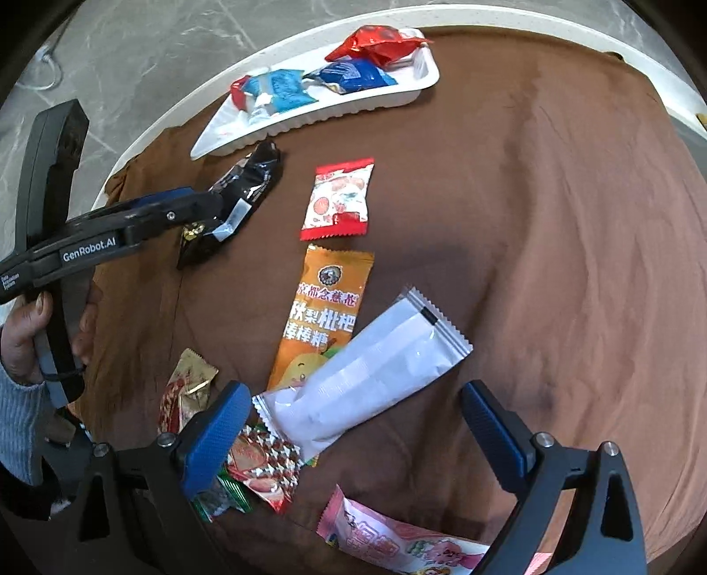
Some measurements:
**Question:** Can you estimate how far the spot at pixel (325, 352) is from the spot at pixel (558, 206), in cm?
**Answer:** Around 17.4 centimetres

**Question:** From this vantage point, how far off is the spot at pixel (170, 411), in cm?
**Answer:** Around 15.0 centimetres

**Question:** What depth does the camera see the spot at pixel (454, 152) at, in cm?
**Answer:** Around 16.5 centimetres

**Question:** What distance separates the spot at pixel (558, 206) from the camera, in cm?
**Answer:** Around 13.1 centimetres

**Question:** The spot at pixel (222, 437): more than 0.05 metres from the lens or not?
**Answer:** Yes

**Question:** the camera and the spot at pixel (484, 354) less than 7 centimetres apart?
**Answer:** No

